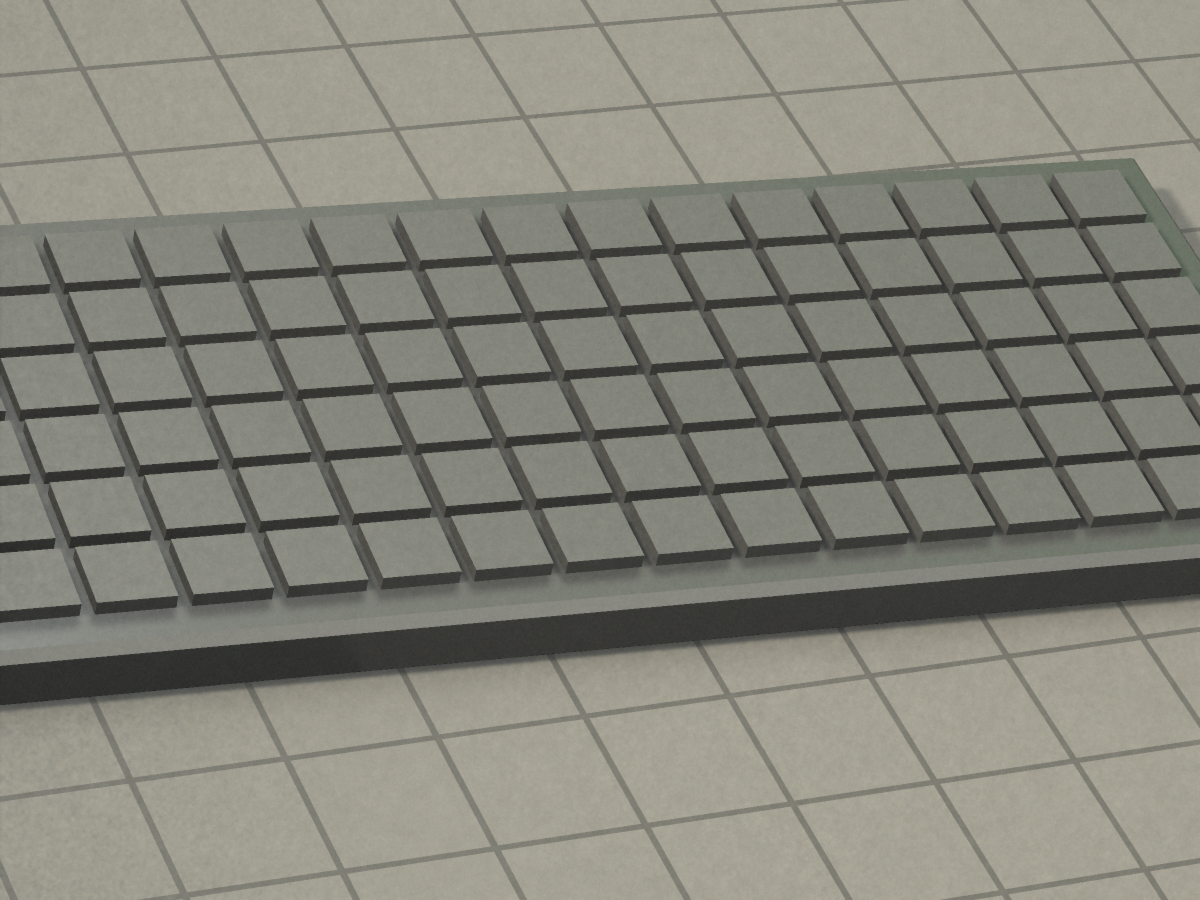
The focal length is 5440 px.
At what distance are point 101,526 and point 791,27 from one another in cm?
27.2

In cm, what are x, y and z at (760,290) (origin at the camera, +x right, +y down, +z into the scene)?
(3.3, -3.3, 113.4)

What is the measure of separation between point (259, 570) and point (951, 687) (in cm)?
14.1

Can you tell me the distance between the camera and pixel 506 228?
1135mm

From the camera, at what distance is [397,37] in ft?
3.97

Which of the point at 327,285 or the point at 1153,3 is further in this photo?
the point at 1153,3

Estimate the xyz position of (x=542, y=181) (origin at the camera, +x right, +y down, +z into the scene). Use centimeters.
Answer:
(-1.2, -5.8, 117.9)

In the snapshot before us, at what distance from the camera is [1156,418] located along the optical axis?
1125 millimetres

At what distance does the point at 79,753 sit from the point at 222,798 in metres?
0.03

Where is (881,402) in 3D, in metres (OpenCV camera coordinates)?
(0.058, -0.010, 1.112)

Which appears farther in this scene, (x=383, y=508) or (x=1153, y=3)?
(x=1153, y=3)

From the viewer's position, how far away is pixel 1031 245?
45.86 inches

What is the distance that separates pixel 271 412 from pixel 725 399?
3.75 inches

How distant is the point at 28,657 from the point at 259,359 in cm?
10.1

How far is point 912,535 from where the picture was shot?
1085mm

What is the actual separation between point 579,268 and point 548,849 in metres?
0.16

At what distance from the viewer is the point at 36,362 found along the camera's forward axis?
107.2cm

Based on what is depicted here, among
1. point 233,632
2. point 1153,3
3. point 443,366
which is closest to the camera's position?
point 233,632

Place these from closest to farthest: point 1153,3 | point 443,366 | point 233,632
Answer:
point 233,632, point 443,366, point 1153,3

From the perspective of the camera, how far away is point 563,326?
1.11 metres

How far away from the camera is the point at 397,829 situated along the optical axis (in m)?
1.01

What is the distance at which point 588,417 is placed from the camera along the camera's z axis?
1091 millimetres
